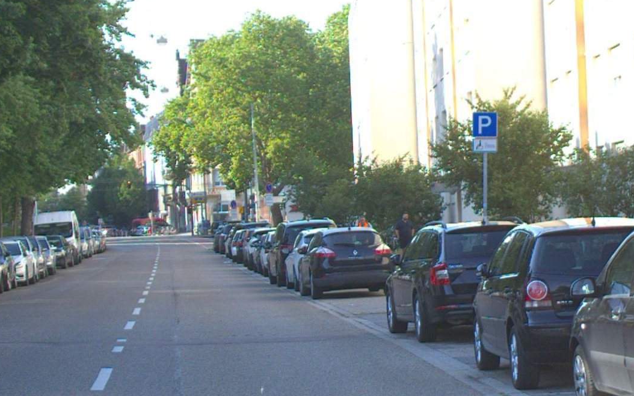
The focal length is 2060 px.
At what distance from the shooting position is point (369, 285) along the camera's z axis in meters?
42.5

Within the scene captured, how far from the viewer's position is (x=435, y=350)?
25718 millimetres

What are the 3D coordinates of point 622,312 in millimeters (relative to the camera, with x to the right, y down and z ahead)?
(2172, 810, 14632)

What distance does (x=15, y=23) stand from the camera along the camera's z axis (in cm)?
4298

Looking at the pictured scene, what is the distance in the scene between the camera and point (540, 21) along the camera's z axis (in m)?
75.0

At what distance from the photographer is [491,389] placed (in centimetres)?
1966

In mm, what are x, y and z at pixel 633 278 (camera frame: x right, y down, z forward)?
(2274, 577, 14814)

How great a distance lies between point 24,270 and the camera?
5672 centimetres

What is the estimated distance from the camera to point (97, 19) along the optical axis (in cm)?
4544

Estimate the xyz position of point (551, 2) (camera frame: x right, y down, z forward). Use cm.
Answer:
(850, -704, 7496)

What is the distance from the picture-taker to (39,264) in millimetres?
62251

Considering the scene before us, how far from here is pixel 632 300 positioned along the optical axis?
14.9m
